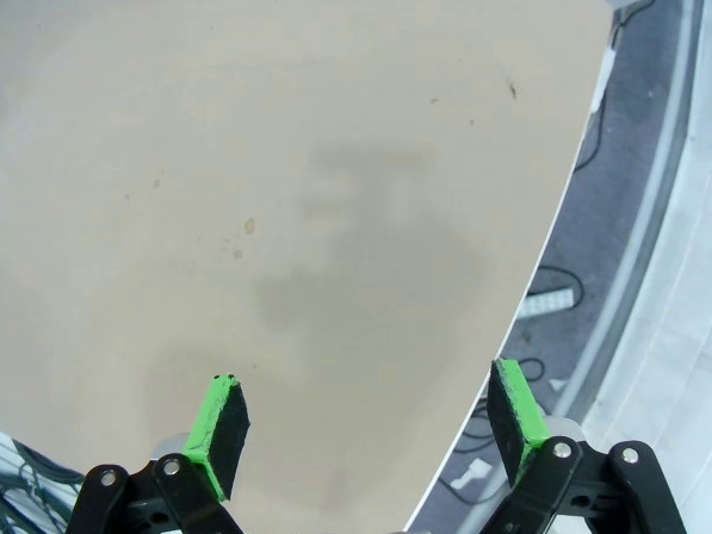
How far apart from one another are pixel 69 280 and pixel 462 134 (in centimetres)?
33.4

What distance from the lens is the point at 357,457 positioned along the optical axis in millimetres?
363

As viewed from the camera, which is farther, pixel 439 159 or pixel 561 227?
pixel 561 227

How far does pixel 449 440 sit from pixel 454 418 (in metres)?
0.024

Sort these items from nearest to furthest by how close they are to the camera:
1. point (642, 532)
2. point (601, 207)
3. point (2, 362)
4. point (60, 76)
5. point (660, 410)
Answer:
point (642, 532)
point (60, 76)
point (2, 362)
point (660, 410)
point (601, 207)

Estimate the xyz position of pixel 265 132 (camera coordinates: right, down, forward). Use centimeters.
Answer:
(-6.5, -9.7, 29.9)

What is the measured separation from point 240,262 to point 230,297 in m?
0.028

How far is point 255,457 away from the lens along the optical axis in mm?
352

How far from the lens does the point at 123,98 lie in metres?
0.280

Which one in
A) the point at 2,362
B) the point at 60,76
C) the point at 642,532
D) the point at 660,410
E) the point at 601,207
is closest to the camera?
the point at 642,532

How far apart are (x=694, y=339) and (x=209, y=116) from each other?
1319mm

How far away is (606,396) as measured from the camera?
4.103ft

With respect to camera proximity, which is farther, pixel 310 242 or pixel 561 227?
pixel 561 227

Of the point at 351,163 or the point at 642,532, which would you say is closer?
the point at 642,532

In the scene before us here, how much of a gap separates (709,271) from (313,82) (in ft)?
4.184

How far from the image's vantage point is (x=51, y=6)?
25.4 cm

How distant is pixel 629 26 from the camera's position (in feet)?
3.577

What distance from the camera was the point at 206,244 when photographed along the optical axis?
31.0cm

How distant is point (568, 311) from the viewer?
4.134 ft

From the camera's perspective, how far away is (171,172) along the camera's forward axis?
0.972ft

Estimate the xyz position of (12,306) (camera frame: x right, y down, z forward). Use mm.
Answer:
(-306, 33, 299)

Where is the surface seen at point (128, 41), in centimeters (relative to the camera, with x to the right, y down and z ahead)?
(-17.6, -17.6, 27.1)

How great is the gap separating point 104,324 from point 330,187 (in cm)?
21.5
